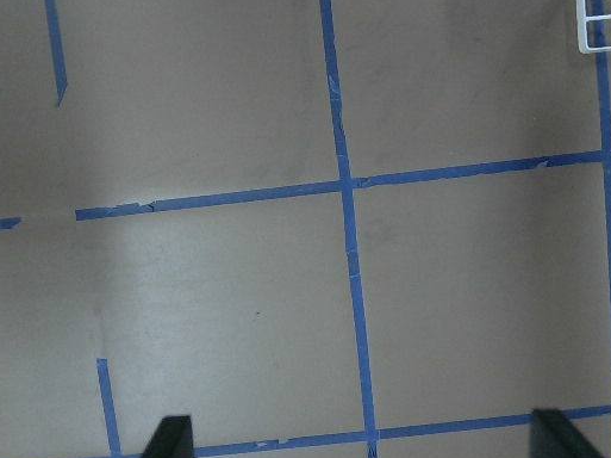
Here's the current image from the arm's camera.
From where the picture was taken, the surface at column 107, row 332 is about 52.5 cm away.
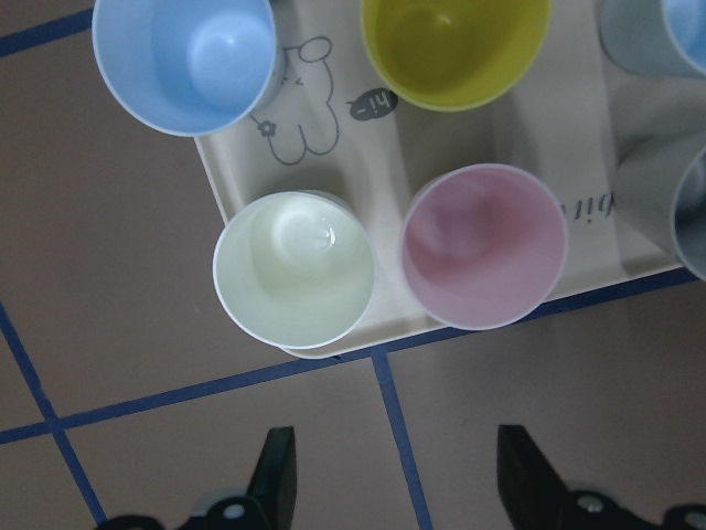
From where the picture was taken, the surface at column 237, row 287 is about 28.7 cm away.
